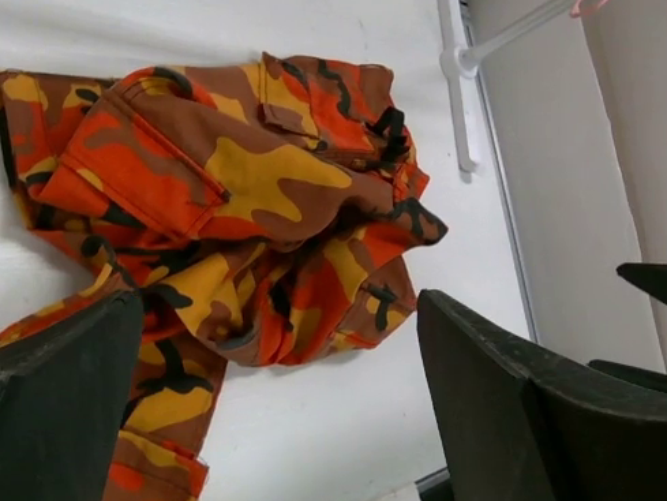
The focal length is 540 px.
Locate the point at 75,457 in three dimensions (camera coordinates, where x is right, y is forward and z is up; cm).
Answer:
(-5.1, 10.2, -4.1)

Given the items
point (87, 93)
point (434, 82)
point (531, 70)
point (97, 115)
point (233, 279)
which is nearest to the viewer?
point (97, 115)

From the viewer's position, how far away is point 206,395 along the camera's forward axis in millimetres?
455

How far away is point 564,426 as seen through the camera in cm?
7.0

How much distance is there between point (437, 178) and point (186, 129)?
1.488ft

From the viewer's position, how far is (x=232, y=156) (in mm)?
410

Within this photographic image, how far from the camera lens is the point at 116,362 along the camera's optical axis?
0.410 ft

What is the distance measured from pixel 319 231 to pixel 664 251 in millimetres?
661

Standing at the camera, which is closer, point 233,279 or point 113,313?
point 113,313

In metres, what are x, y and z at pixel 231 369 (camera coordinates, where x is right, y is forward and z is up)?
(-0.094, 0.488, -0.109)

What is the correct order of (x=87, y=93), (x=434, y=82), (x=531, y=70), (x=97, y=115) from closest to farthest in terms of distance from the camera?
(x=97, y=115), (x=87, y=93), (x=434, y=82), (x=531, y=70)

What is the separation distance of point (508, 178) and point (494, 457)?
0.90 metres

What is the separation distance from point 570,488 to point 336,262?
0.41 meters

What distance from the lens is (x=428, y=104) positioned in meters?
0.79

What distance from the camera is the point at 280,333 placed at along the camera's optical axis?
48.8 cm

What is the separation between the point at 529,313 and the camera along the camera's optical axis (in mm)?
892

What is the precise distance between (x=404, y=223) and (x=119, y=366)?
38.6 centimetres

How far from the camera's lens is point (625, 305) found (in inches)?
33.07

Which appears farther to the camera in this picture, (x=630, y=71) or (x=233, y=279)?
(x=630, y=71)

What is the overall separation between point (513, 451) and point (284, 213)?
1.173 ft

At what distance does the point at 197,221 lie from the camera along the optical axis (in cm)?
41.9

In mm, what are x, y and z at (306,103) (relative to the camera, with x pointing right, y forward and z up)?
(-29, 555, 154)

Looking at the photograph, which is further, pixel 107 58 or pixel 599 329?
pixel 599 329
